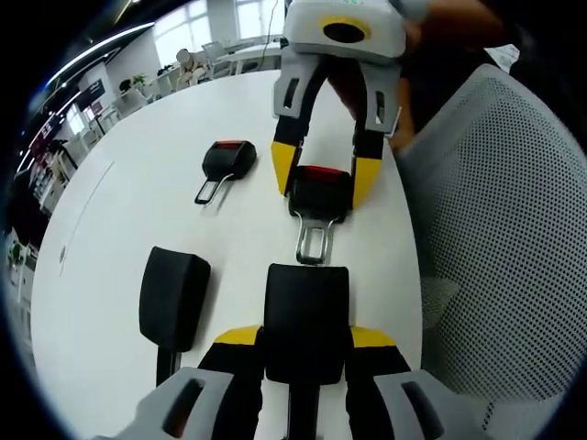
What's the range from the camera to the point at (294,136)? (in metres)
0.147 metres
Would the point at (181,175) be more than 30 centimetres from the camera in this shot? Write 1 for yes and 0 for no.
0
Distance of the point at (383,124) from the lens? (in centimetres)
12.7 centimetres
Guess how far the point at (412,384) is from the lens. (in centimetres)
4.6 centimetres
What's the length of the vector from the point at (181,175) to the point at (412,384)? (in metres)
0.282 metres
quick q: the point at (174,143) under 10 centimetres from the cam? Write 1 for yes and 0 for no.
0
